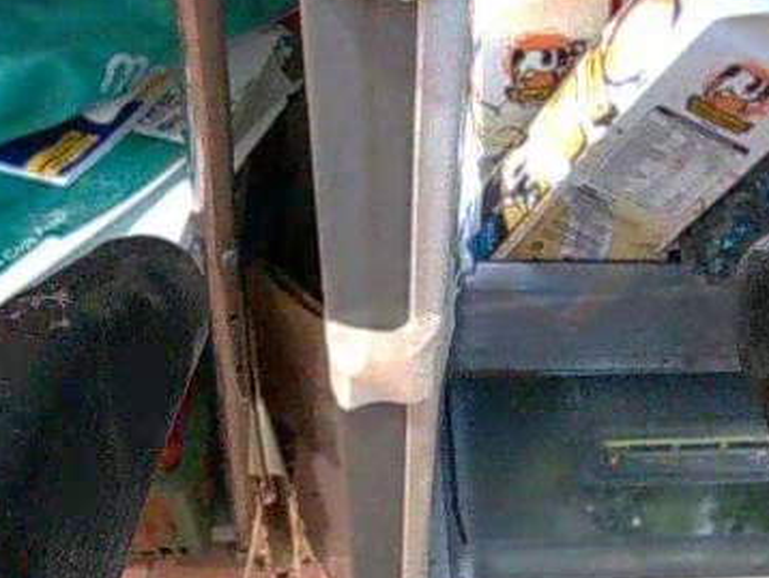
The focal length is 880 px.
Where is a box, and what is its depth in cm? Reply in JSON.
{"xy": [709, 67], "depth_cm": 34.5}
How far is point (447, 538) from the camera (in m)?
0.450
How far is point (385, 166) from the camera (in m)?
0.195
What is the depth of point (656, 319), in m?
0.459
